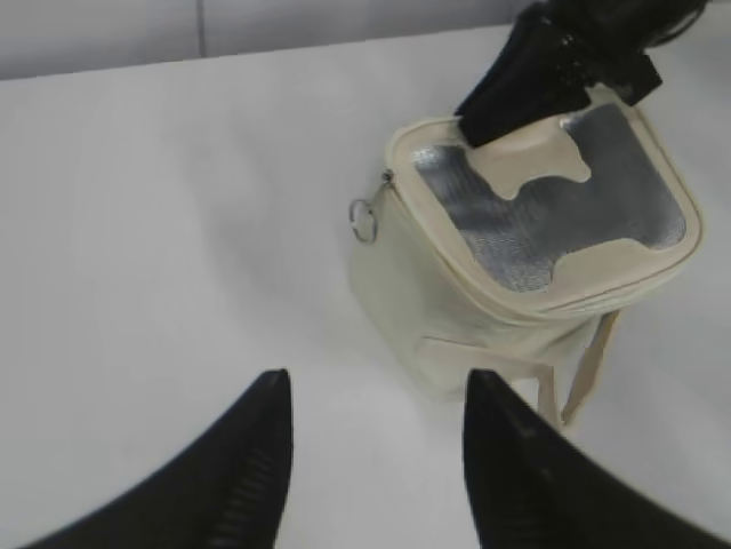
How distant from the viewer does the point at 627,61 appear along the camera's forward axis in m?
0.269

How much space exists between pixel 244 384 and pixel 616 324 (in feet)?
0.833

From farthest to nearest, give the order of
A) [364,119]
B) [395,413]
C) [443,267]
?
1. [364,119]
2. [395,413]
3. [443,267]

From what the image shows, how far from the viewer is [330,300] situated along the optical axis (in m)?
0.375

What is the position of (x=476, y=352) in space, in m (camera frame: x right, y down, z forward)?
(0.057, 0.050, 0.296)

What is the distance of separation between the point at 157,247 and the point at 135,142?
3.79 inches

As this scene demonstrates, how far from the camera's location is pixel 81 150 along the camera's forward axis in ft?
1.345

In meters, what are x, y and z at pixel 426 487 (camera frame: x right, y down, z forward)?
(0.033, 0.130, 0.320)

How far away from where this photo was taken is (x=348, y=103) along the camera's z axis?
1.570 feet

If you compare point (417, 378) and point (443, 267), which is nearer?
point (443, 267)

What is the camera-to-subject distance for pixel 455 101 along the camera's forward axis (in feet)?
1.642

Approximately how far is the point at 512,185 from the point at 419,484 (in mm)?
175

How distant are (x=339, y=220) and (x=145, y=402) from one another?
0.177m

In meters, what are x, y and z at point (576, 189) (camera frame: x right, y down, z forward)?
(0.101, -0.034, 0.276)

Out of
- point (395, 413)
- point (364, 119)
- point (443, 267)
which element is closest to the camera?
point (443, 267)

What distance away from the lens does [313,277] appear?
38.2 centimetres

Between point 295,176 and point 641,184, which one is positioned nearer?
point 641,184

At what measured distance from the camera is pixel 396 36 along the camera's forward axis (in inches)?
23.10

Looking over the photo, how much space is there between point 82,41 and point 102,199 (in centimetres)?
17.0

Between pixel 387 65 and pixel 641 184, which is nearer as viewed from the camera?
pixel 641 184

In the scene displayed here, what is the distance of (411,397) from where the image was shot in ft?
1.138

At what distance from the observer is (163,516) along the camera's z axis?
0.067m

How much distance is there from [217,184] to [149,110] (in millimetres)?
90
